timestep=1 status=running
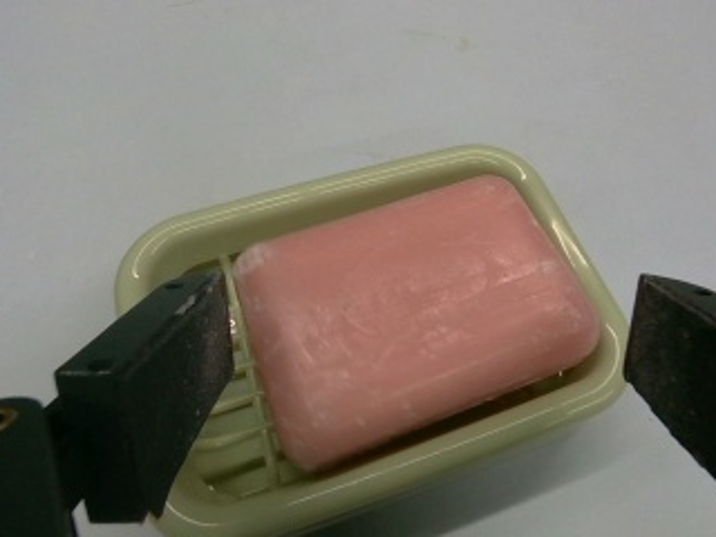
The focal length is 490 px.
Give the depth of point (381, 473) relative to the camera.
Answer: 10.5 cm
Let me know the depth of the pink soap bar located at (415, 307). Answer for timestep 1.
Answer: 11.0 cm
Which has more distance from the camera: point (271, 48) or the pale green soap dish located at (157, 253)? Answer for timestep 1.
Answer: point (271, 48)
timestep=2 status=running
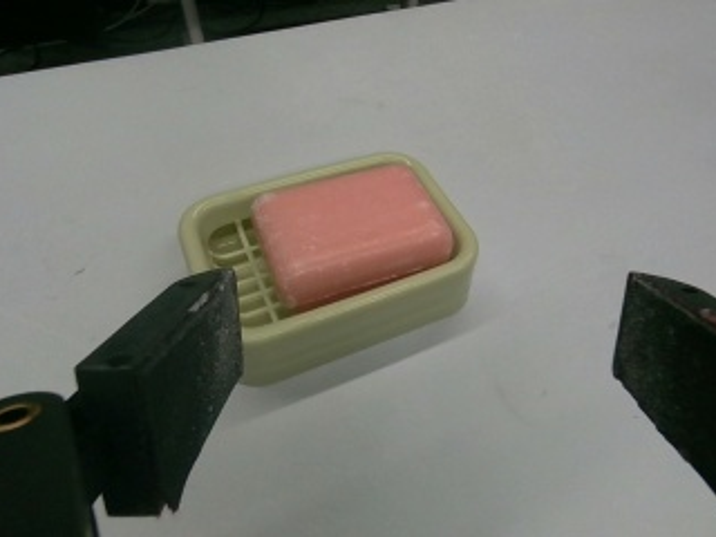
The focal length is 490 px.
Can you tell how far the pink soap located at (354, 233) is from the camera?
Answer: 20.1 cm
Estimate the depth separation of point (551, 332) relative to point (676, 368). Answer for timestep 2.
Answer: 14.9 cm
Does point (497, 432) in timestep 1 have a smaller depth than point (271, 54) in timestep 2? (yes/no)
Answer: yes
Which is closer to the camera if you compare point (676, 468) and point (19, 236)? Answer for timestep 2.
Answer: point (676, 468)
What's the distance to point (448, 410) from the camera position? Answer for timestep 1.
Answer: 10.8 cm
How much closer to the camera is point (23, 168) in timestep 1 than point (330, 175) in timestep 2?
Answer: 5.7 cm
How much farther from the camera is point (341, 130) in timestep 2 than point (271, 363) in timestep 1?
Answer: 20.7 cm
